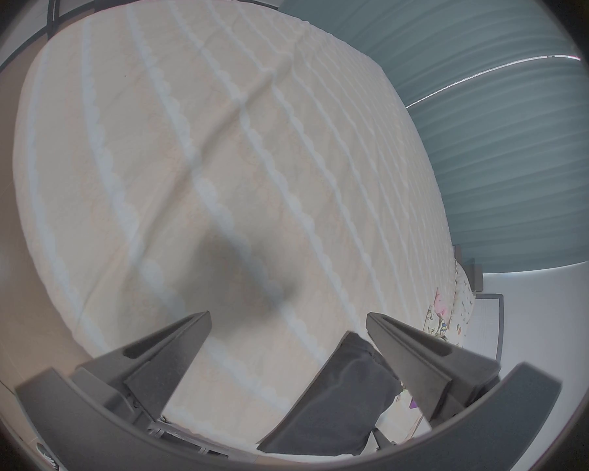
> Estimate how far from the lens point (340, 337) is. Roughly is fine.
Approximately 21 centimetres.
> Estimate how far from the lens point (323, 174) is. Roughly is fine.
Approximately 22 centimetres.
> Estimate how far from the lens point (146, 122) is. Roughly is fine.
Approximately 10 centimetres.
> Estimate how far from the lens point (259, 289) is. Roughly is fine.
Approximately 15 centimetres.
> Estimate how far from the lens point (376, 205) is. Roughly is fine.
Approximately 30 centimetres.
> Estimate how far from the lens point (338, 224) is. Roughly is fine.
Approximately 23 centimetres.
